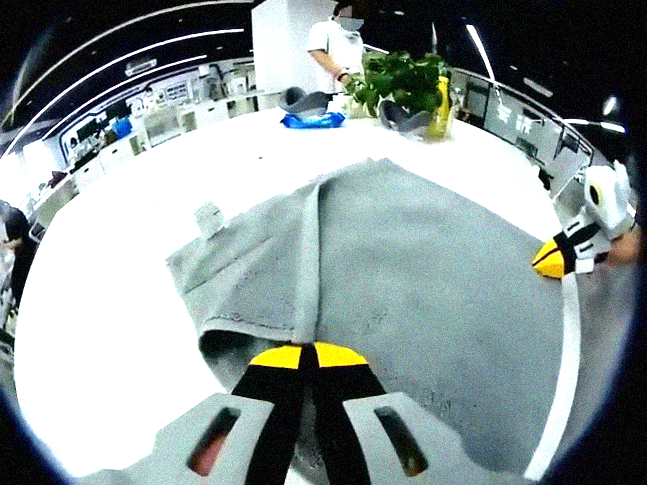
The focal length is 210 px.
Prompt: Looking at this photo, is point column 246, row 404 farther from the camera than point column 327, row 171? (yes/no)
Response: No.

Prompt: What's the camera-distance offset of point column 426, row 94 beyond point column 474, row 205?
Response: About 19.8 centimetres.

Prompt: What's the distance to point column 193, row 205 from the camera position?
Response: About 25.4 centimetres.

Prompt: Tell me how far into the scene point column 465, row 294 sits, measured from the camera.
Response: About 14.3 centimetres.

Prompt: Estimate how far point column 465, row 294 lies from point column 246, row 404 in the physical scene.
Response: About 17.2 centimetres.

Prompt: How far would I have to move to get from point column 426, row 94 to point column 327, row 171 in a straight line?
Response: About 45.3 centimetres.

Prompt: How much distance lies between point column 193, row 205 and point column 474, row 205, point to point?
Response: About 39.2 centimetres.

